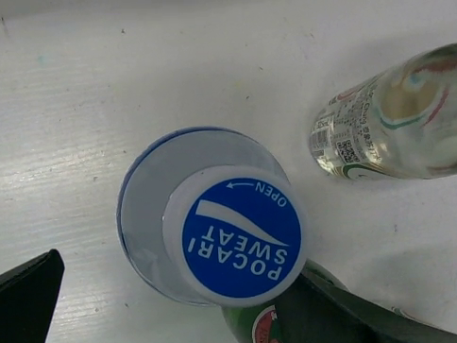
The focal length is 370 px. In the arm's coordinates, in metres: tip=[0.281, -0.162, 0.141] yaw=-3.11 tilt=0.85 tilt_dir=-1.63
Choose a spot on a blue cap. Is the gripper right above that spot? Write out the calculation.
Blue cap: at (243, 238)
Where the gripper would land: (165, 263)
Offset right in the picture: about 0.012 m
Offset up in the picture: about 0.017 m
Picture right, in the arm's axes = (cos(yaw), sin(yaw)) = (cos(-3.11), sin(-3.11)) = (-1.000, -0.032)
Picture up, in the arm's axes = (-sin(yaw), cos(yaw)) = (0.032, -1.000)
Move = offset right * picture right + offset up * picture up = 0.012 * (-1.000, -0.032) + 0.017 * (0.032, -1.000) = (-0.011, -0.017) m
Goal = tip + move = (0.281, -0.162) + (-0.011, -0.017) = (0.270, -0.179) m
Distance to move = sqrt((-0.011)^2 + (-0.017)^2) = 0.02025 m
Lined up (within 0.02 m)? 0.02025 >= 0.02, so no
